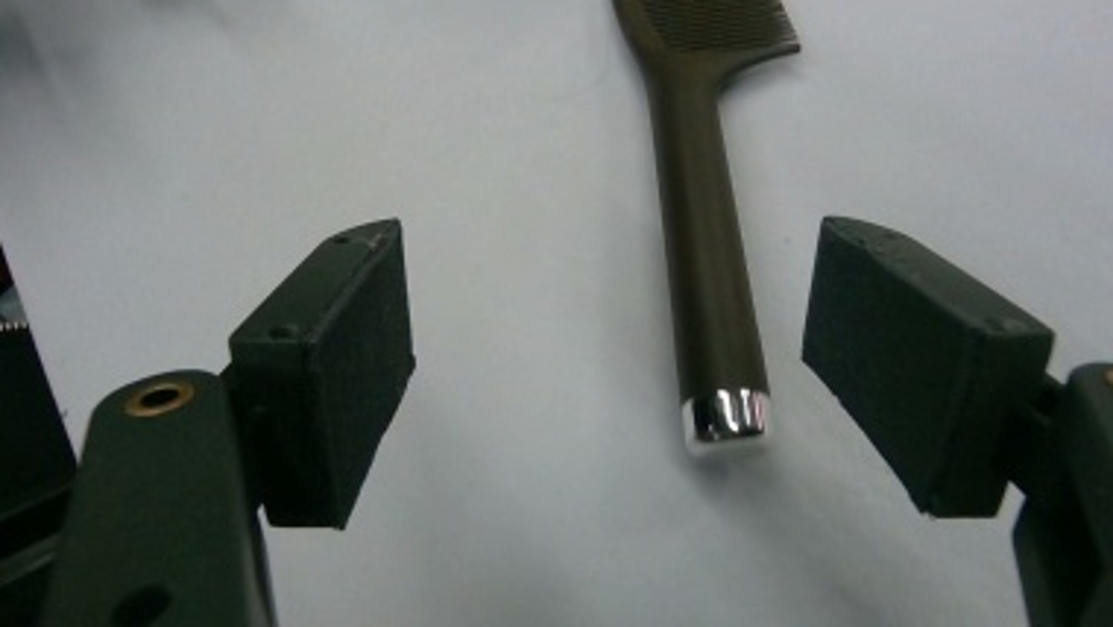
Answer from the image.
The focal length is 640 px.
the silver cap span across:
1.7cm.
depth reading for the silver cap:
13.0cm.
